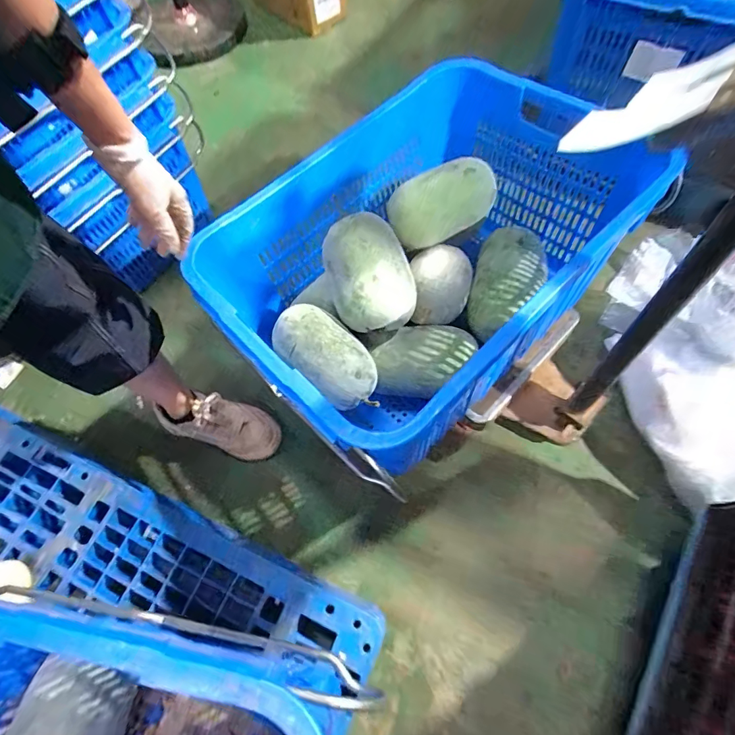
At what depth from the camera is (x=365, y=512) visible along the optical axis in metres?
0.76

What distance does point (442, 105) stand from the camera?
0.70 m

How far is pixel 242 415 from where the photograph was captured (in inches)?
31.85

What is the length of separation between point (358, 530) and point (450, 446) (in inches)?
9.03

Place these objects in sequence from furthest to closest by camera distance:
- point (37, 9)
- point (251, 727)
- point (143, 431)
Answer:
1. point (143, 431)
2. point (251, 727)
3. point (37, 9)

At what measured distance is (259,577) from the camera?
0.59m

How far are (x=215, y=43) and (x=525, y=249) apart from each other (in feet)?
4.53

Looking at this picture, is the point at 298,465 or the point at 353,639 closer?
the point at 353,639

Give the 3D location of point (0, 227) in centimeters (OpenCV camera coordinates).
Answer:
(-33.9, -12.9, 38.8)

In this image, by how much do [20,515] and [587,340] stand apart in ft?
3.38

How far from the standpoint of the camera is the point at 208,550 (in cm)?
61.0

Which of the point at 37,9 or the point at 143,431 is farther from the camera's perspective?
the point at 143,431

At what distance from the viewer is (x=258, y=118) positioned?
4.166 ft

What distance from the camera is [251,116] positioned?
4.203 feet

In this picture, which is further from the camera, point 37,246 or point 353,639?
point 353,639

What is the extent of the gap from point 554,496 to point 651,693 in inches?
11.29

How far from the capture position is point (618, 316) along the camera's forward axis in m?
0.82

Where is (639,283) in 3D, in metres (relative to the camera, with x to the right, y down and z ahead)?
(0.560, -0.173, 0.863)

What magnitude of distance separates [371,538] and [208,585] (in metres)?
0.28

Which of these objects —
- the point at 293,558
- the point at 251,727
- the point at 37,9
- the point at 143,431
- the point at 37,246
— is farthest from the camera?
the point at 143,431

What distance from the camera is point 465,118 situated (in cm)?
70.8

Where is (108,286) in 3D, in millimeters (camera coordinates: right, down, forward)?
(-334, -104, 542)

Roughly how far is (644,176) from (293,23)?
1352 mm
